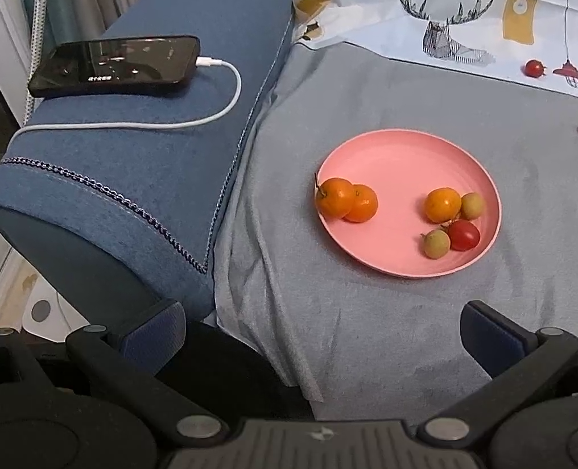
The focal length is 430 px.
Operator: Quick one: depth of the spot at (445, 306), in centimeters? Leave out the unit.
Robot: 37.4
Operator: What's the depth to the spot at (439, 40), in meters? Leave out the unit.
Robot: 0.622
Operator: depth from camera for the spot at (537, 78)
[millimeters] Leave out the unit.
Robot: 568
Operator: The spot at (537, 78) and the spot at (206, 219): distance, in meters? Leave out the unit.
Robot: 0.565
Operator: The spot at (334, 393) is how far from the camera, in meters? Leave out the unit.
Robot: 0.342
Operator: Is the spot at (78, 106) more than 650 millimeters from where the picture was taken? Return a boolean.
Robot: false
